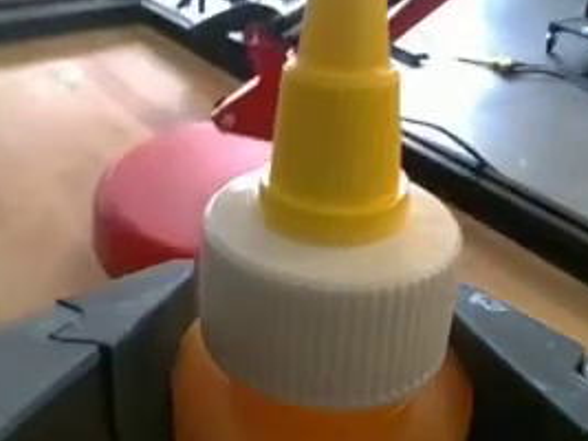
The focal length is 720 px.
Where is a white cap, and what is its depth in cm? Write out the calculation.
Location: (329, 318)
Edge pixels: (199, 283), (454, 305)
Size in pixels = sqrt((454 - 199)**2 + (305 - 283)**2) = 256 px
True size ~ 2.5 cm
Distance = focal length * true size / size in pixels = 720 * 2.5 / 256 = 7.0 cm
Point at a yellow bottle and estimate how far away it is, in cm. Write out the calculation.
Location: (324, 398)
Edge pixels: (199, 262), (454, 262)
Size in pixels = 454 - 199 = 255 px
True size ~ 2.5 cm
Distance = focal length * true size / size in pixels = 720 * 2.5 / 255 = 7.1 cm
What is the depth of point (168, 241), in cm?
29.7
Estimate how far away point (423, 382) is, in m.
0.07
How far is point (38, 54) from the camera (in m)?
0.57
